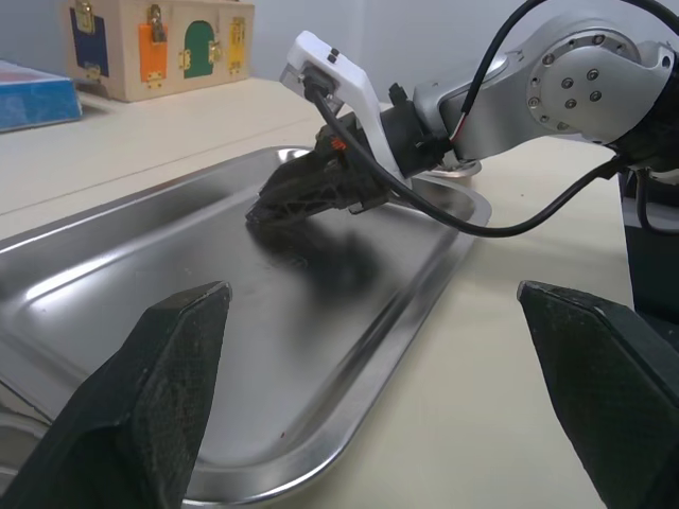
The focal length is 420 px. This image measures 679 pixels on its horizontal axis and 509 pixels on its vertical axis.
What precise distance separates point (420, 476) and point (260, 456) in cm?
5.8

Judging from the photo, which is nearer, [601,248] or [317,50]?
[317,50]

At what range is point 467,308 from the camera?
244 mm

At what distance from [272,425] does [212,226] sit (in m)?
0.17

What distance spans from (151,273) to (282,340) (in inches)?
3.68

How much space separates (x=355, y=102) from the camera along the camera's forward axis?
24.5 cm

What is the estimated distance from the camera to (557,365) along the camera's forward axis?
0.09 metres

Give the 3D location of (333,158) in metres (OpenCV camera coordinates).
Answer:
(-0.005, -0.060, 0.264)

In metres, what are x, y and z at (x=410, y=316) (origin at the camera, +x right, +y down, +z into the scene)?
(0.032, 0.029, 0.193)

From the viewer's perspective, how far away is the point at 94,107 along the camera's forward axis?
1.770 feet

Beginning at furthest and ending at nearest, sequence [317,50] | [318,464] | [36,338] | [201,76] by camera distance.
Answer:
1. [201,76]
2. [317,50]
3. [36,338]
4. [318,464]

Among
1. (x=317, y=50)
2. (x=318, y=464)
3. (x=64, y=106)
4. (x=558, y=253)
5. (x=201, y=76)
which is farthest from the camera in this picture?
(x=201, y=76)

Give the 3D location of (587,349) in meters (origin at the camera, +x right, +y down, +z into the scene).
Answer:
(0.044, 0.017, 0.074)

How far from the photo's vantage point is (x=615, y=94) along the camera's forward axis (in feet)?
0.72

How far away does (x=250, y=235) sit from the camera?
28.6 cm

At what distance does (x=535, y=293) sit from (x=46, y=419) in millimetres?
148

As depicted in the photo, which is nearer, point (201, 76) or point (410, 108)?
point (410, 108)

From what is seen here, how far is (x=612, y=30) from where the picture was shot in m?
0.21

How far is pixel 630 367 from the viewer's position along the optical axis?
0.209 feet

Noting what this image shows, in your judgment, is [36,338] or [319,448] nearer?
[319,448]

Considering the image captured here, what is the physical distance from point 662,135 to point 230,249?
258 mm

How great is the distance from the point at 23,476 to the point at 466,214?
320mm

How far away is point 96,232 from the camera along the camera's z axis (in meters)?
0.23
